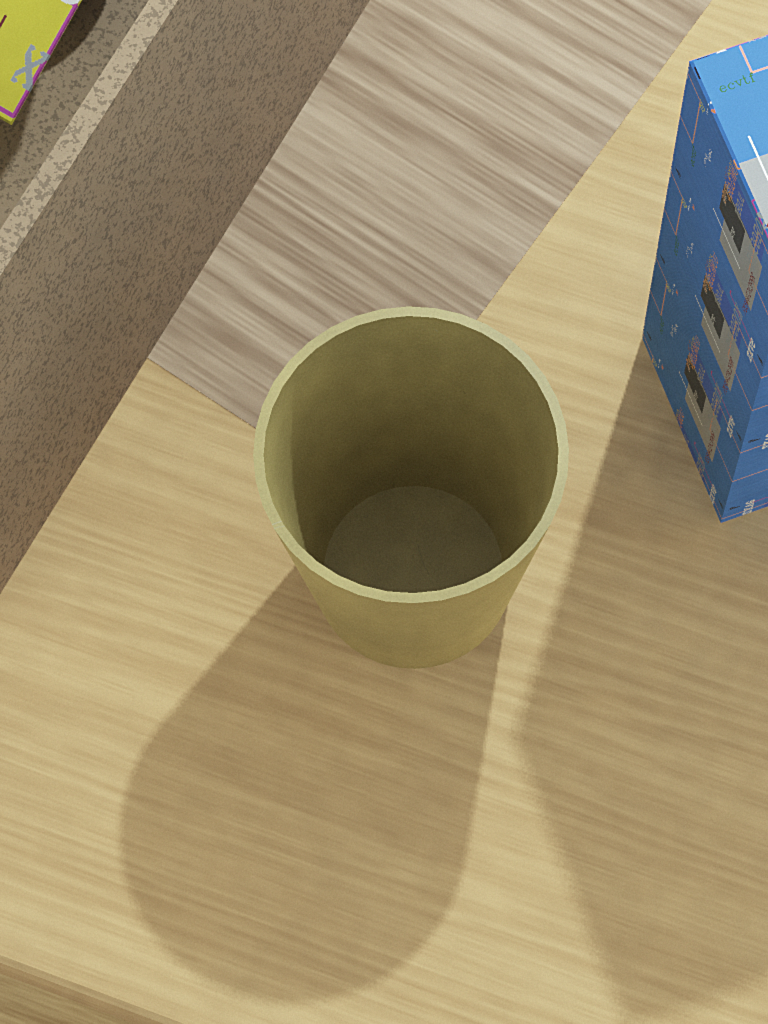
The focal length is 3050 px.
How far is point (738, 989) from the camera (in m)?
0.942
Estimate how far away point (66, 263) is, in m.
0.886
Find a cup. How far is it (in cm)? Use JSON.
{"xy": [411, 477], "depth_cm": 98.7}
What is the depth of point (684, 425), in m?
0.993
